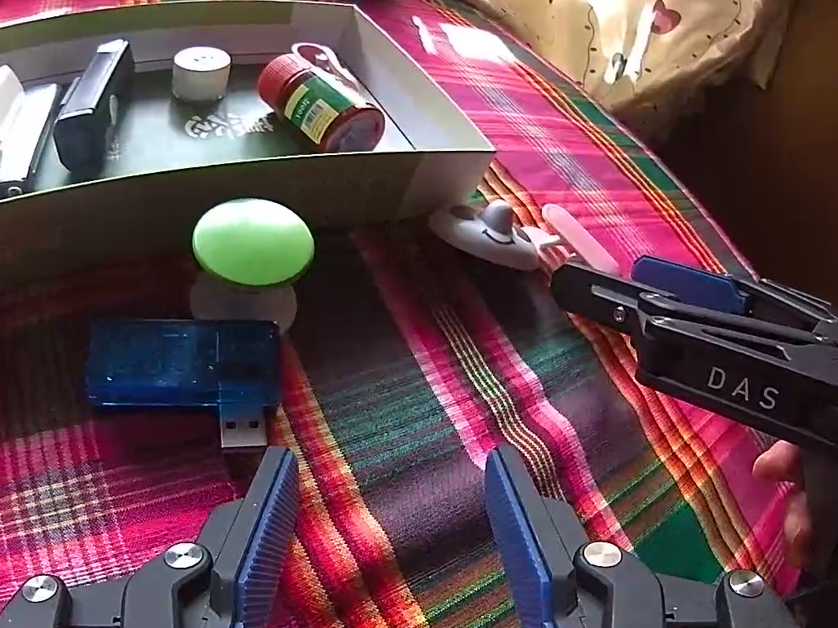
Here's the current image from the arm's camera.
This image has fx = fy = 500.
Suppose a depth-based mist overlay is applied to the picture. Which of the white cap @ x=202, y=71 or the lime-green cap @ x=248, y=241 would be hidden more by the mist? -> the white cap
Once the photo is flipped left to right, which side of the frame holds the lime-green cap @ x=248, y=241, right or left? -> right
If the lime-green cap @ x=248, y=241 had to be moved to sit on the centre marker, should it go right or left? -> right
